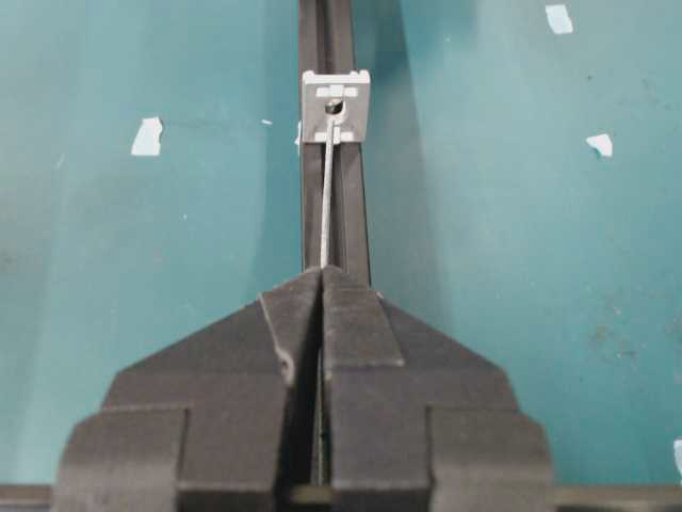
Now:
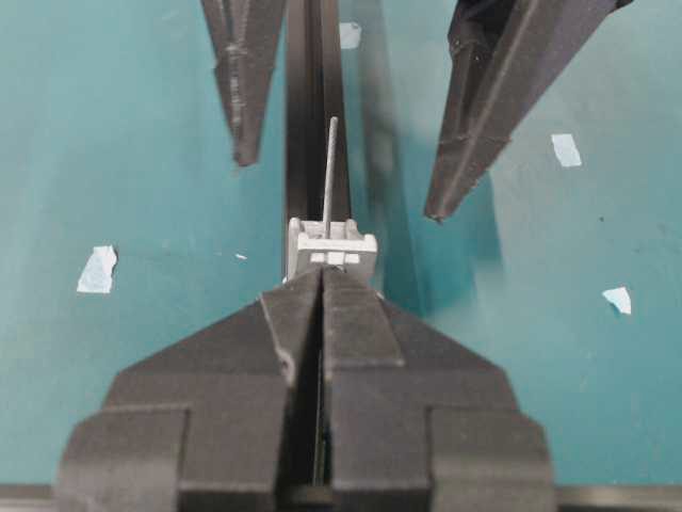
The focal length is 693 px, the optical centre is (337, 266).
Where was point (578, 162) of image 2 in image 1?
[569, 29]
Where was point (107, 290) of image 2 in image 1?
[156, 153]
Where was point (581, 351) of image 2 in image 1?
[564, 188]
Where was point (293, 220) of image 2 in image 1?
[306, 75]
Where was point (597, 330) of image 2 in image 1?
[579, 170]
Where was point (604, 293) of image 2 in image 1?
[587, 139]
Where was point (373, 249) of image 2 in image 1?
[368, 80]
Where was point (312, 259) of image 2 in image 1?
[318, 94]
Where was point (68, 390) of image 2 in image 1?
[131, 231]
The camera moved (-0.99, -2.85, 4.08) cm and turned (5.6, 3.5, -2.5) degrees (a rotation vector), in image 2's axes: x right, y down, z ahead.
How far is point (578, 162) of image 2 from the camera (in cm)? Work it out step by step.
In image 1: (569, 29)
Lens distortion: small
Without the rotation = (569, 29) rotated by (-5.6, -3.5, 2.5) degrees = (525, 115)
Disparity in x = 525 - 578 = -53 px
Pixels from centre = 525 - 337 = 188 px
Depth = (focal length × move right - pixels from centre × move ahead) / disparity = (693 × (-0.99) - 188 × 4.08) / (-53) = (-686.07 - 767.04) / (-53) = -1453.11 / (-53) = 27.4 cm
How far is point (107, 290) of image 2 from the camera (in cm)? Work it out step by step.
In image 1: (156, 153)
Lens distortion: small
Without the rotation = (156, 153) rotated by (-5.6, -3.5, 2.5) degrees = (116, 212)
Disparity in y = 212 - 290 = -78 px
Pixels from centre = 212 - 266 = -54 px
Depth = (focal length × move down - pixels from centre × move ahead) / disparity = (693 × (-2.85) - (-54) × 4.08) / (-78) = (-1975.05 - (-220.32)) / (-78) = -1754.73 / (-78) = 22.5 cm
